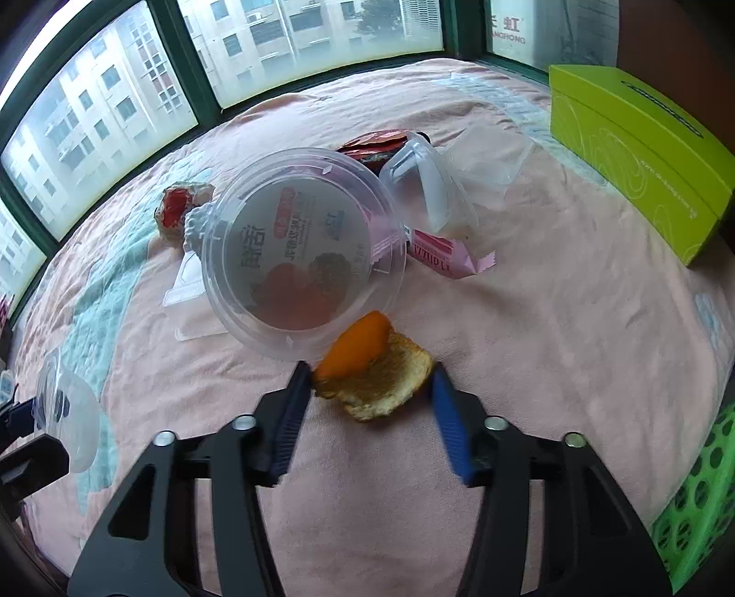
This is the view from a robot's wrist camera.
1. Is pixel (445, 236) nearer to the camera than pixel (324, 436), or the other way round?
pixel (324, 436)
2. the camera and pixel (408, 265) less than 70 millimeters apart? Write 1 for yes and 0 for no.
0
3. Measure the straight-line distance from pixel (408, 265) to pixel (324, 436). Report lengths in millimeters.
101 millimeters
4. Is it more than 400 millimeters from the camera to pixel (160, 213)? Write 1 for yes and 0 for no.
0
5. Need to know the nearer one: pixel (284, 104) or pixel (142, 353).
pixel (142, 353)
